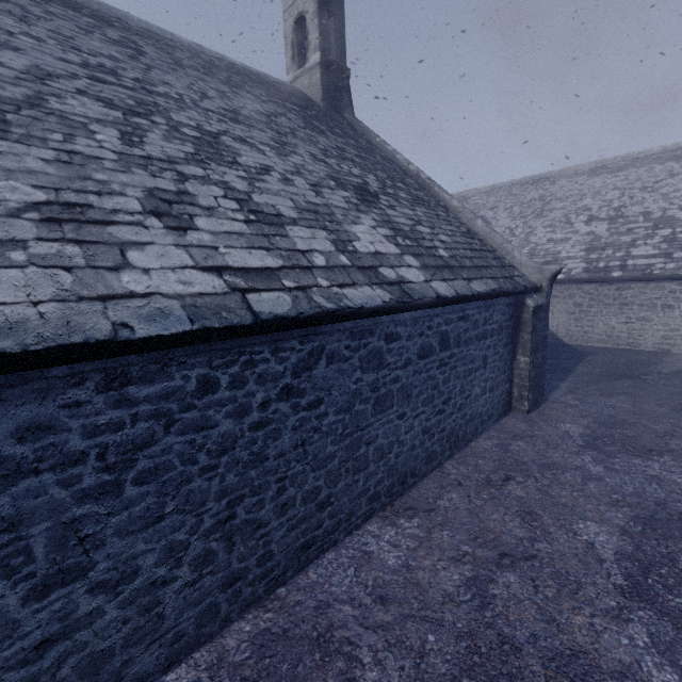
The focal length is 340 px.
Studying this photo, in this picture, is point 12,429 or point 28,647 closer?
point 12,429

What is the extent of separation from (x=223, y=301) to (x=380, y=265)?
2566 mm

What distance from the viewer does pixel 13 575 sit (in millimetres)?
2113

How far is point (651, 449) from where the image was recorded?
6.06 meters

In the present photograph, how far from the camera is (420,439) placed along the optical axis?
5293 millimetres

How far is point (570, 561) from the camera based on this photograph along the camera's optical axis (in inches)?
149

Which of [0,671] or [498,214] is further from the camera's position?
[498,214]

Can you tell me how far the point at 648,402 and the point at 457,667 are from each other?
8.48 meters

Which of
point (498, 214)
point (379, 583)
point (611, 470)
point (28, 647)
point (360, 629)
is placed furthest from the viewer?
point (498, 214)

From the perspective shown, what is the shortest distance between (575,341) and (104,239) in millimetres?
17469

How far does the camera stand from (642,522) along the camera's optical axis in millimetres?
4312

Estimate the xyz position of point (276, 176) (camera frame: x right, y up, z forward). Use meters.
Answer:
(-0.98, 2.50, 5.17)

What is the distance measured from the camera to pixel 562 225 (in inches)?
670

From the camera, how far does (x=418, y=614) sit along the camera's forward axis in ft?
10.7

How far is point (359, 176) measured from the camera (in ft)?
23.6

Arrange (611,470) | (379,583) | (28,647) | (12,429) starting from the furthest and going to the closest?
1. (611,470)
2. (379,583)
3. (28,647)
4. (12,429)

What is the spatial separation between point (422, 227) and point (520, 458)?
4.67 meters

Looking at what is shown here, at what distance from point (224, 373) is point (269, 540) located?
1835 mm

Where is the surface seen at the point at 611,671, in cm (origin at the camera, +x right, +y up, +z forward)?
(216, -264, 272)

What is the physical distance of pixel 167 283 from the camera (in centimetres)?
272

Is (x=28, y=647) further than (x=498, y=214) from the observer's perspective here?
No

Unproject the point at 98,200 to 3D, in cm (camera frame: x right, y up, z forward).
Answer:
(-214, 123, 300)

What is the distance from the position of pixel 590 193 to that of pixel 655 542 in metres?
19.1
